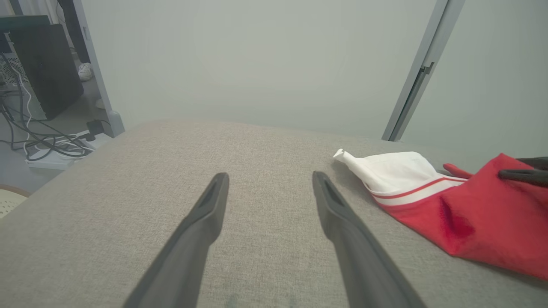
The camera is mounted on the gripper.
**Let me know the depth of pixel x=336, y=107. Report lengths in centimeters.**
Roughly 67.6 centimeters

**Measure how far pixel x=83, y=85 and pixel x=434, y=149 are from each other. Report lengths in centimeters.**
Roughly 231.0 centimeters

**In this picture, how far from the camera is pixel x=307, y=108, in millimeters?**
Roughly 685 millimeters

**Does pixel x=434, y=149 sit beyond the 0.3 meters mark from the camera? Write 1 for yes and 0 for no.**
1

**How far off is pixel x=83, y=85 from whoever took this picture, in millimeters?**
Roughly 1666 millimeters

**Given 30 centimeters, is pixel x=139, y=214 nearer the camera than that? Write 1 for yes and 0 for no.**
1

